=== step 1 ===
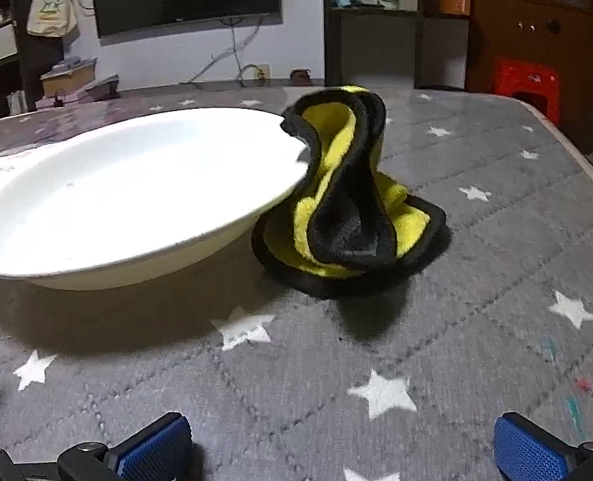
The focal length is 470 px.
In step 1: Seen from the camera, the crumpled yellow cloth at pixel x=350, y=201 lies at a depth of 190 mm.
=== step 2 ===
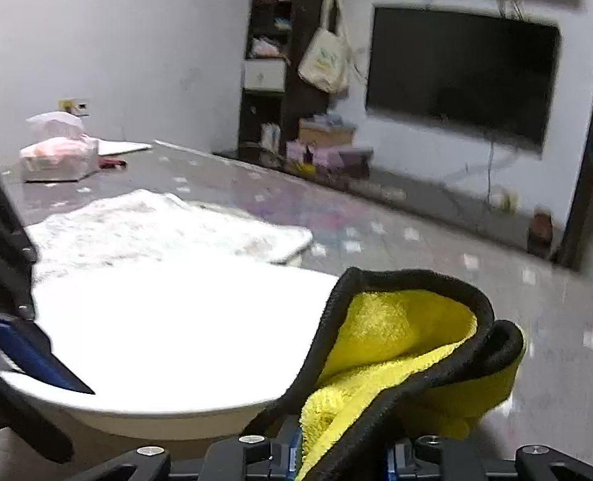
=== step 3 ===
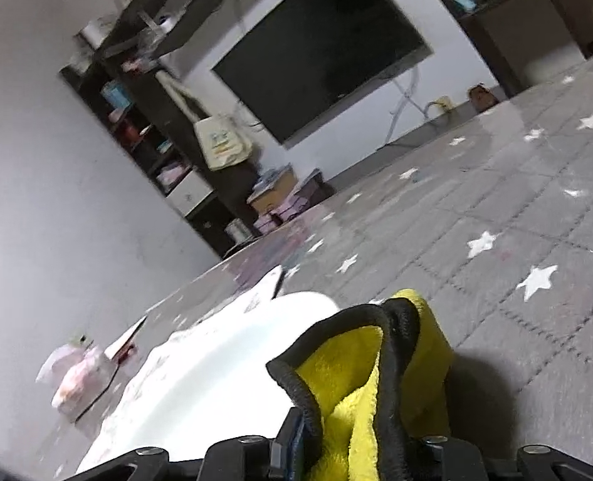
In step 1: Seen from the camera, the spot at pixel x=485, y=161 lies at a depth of 324 mm.
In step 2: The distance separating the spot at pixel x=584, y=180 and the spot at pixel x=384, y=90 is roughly 1194 mm.
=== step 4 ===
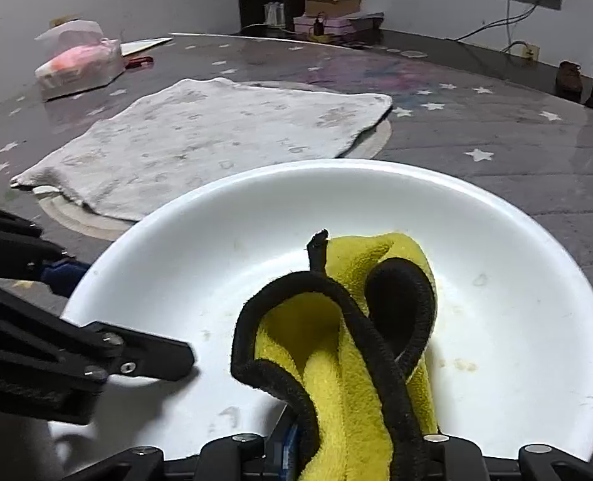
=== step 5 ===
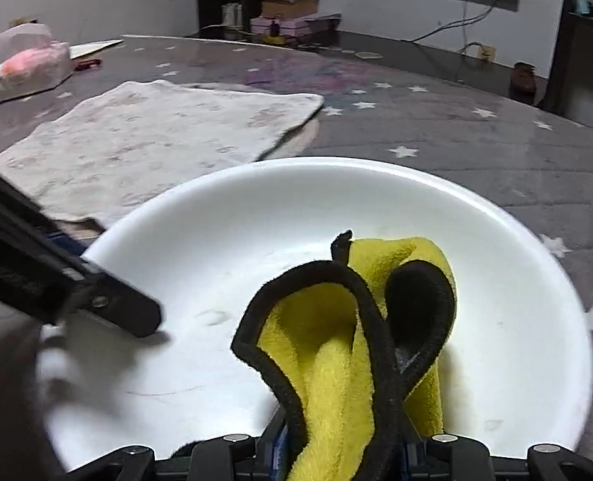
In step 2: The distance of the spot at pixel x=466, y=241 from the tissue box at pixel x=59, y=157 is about 595 mm.
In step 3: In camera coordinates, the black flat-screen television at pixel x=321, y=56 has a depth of 2215 mm.
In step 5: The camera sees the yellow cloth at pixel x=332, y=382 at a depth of 127 mm.
